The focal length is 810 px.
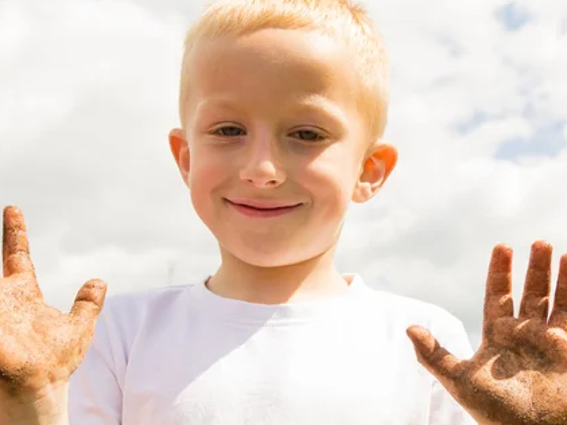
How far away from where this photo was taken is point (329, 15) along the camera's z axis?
2.44 metres

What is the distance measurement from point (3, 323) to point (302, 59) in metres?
1.05

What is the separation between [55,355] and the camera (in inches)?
74.4

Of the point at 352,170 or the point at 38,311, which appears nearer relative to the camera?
the point at 38,311

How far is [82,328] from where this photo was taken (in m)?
1.96

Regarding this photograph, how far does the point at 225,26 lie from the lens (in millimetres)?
2333

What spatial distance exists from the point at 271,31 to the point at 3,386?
1.18 meters

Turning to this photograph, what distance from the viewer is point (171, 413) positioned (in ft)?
7.26

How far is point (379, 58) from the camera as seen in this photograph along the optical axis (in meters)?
2.61

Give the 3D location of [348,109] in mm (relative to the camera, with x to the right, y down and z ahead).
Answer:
(186, -297, 2351)

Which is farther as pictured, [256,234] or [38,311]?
[256,234]

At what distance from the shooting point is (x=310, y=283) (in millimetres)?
2449

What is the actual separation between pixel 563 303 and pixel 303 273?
0.77 meters

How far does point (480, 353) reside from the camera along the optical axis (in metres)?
1.95

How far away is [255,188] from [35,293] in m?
0.65

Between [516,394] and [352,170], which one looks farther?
[352,170]

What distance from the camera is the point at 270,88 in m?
2.21

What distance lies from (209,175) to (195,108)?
207 mm

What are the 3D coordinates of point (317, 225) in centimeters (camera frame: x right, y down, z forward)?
(10, 4, 233)

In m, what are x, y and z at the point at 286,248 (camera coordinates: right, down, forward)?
(0.01, 0.10, 2.32)

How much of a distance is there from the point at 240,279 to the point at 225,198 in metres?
0.28
